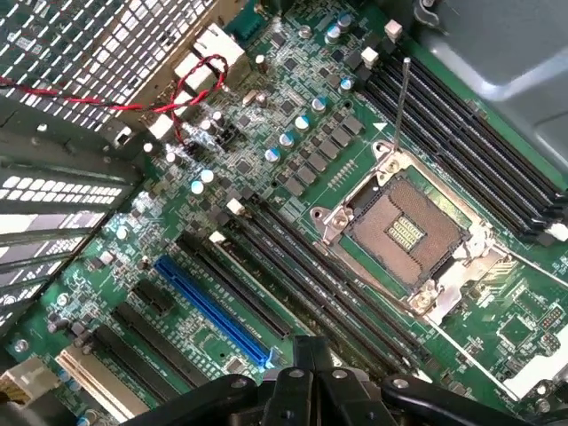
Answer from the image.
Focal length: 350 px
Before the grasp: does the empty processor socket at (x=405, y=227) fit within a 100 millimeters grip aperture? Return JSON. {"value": true}
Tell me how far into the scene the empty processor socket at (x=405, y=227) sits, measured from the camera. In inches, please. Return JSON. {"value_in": 8}
